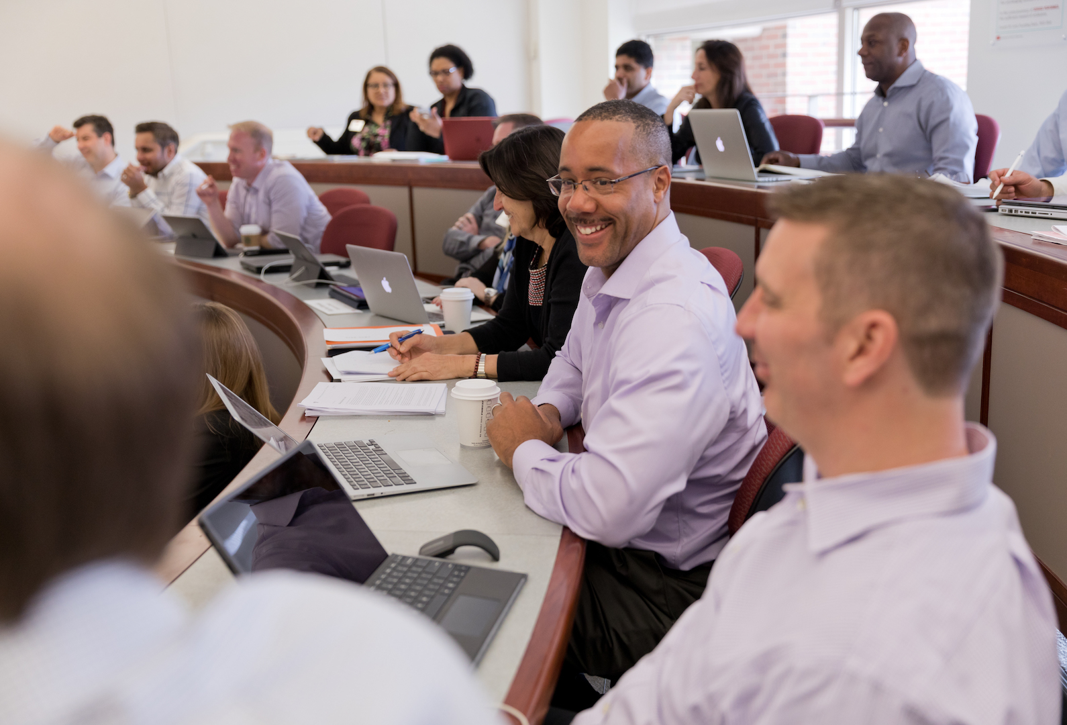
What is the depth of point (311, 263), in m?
3.461
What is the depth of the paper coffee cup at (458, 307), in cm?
257.0
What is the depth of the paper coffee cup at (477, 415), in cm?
158.9
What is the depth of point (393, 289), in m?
2.697
